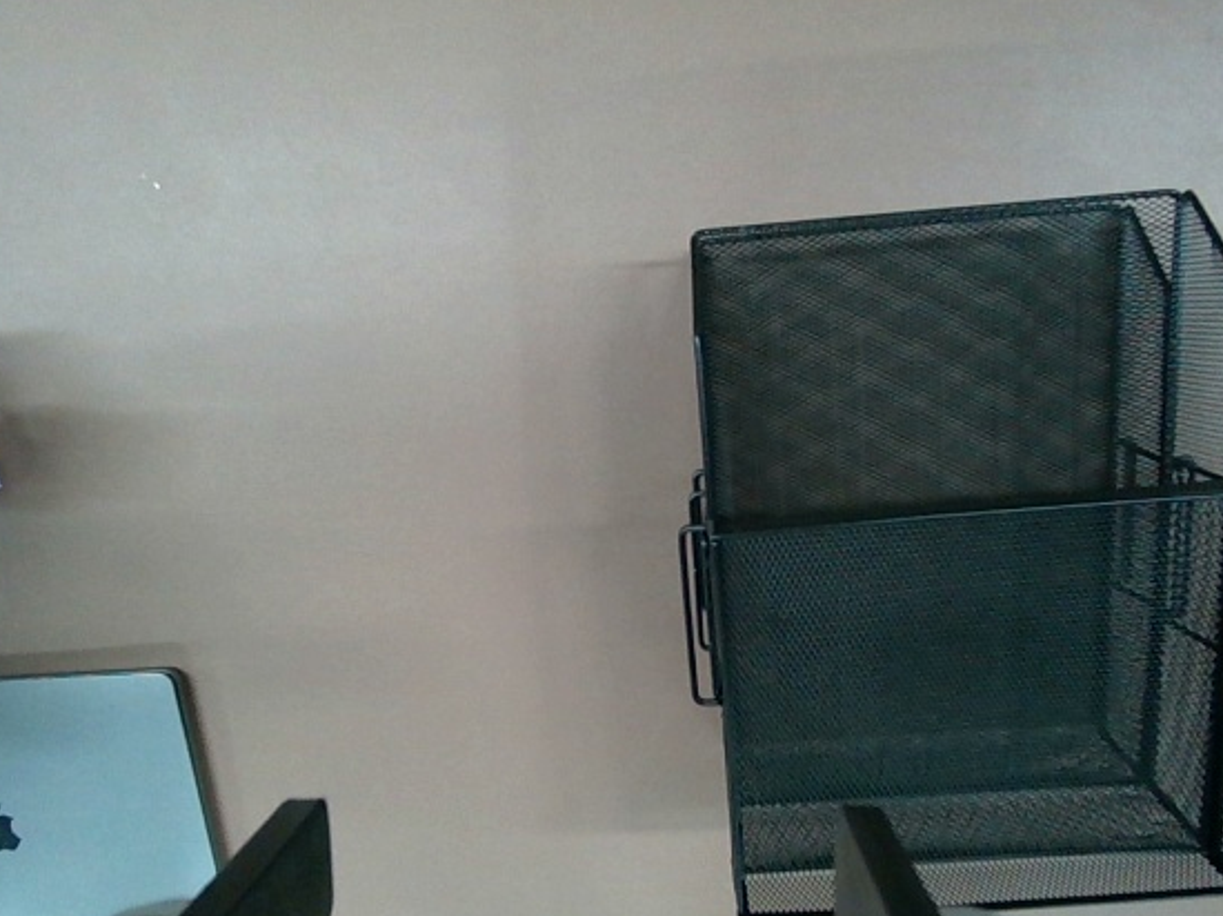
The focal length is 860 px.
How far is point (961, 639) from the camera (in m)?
0.54
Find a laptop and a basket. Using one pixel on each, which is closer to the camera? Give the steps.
Laptop: pixel (72, 821), depth ≈ 59.7 cm
Basket: pixel (977, 543), depth ≈ 52.6 cm
Depths: 52.6 < 59.7
Closer: basket
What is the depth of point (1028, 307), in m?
0.49
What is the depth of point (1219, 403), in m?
0.40
